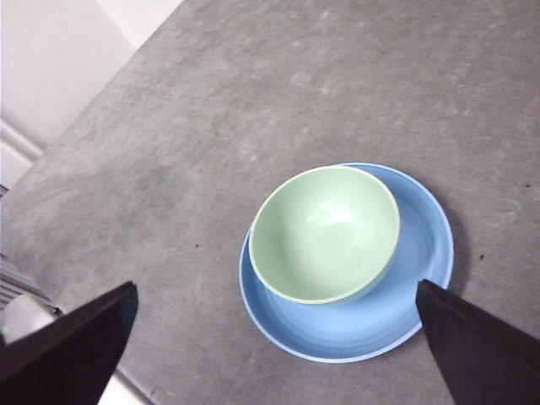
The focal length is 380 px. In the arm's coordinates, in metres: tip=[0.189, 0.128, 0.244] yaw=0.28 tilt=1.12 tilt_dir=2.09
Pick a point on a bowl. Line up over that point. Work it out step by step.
Bowl: pixel (325, 234)
Where the gripper would land: below the image
Offset right in the image ≈ -0.044 m
Offset up in the image ≈ 0.168 m
Image right, in the arm's axes = (cos(yaw), sin(yaw)) = (cos(0.28), sin(0.28)) = (0.961, 0.276)
Image up, in the arm's axes = (-sin(yaw), cos(yaw)) = (-0.276, 0.961)
Move = offset right * image right + offset up * image up = -0.044 * (0.961, 0.276) + 0.168 * (-0.276, 0.961) = (-0.089, 0.149) m
Target = tip + move = (0.189, 0.128) + (-0.089, 0.149) = (0.100, 0.277) m
Distance to move = sqrt((-0.089)^2 + 0.149^2) = 0.174 m
Lined up already (within 0.02 m)? 0.174 >= 0.02, so no
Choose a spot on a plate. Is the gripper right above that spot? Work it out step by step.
Plate: pixel (426, 254)
Where the gripper would land: below the image
Offset right in the image ≈ 0.044 m
Offset up in the image ≈ 0.124 m
Image right, in the arm's axes = (cos(yaw), sin(yaw)) = (cos(0.28), sin(0.28)) = (0.961, 0.276)
Image up, in the arm's axes = (-sin(yaw), cos(yaw)) = (-0.276, 0.961)
Move = offset right * image right + offset up * image up = 0.044 * (0.961, 0.276) + 0.124 * (-0.276, 0.961) = (0.008, 0.131) m
Target = tip + move = (0.189, 0.128) + (0.008, 0.131) = (0.197, 0.259) m
Distance to move = sqrt(0.008^2 + 0.131^2) = 0.131 m
Lined up (within 0.02 m)? 0.131 >= 0.02, so no
